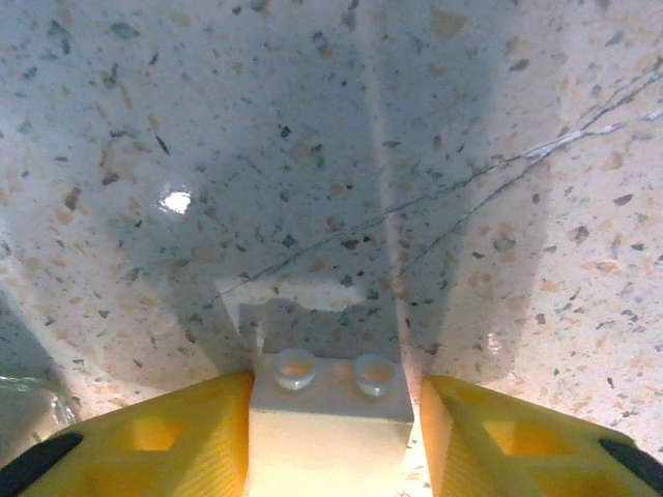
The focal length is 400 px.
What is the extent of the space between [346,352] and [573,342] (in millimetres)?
49

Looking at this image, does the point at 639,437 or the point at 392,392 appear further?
the point at 639,437

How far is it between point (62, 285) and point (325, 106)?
6.4 centimetres

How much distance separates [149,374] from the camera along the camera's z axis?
9.1cm

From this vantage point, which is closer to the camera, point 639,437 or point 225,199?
point 225,199

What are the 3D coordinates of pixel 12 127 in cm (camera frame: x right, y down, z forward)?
(-5.4, -2.0, 6.7)

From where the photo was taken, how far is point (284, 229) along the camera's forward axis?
0.075 meters

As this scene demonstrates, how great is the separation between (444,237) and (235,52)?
4.8 cm

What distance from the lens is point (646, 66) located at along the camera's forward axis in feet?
0.205

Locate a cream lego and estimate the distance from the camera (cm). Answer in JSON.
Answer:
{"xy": [329, 415], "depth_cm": 7.4}

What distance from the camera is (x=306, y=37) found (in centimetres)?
6.1

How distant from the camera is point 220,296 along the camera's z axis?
0.268 ft

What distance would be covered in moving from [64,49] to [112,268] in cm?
3.9

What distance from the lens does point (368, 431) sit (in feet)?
0.247

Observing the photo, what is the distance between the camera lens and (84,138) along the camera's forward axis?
0.223 feet

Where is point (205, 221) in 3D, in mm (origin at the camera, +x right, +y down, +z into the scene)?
(-23, -5, 75)

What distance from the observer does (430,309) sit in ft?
0.272
